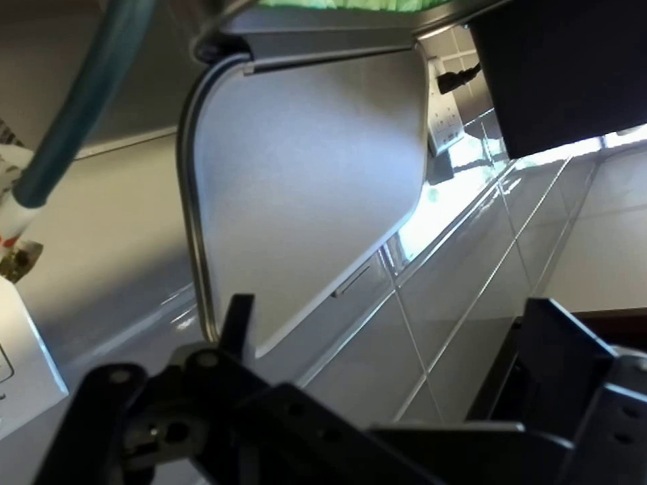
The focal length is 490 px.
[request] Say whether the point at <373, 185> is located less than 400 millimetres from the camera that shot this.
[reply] Yes.
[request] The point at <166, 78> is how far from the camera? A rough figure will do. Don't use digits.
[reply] Three hundred thirteen millimetres.
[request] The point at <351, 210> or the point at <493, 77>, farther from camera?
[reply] The point at <493, 77>.
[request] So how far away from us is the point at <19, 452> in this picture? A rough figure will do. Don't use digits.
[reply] Two hundred eight millimetres.
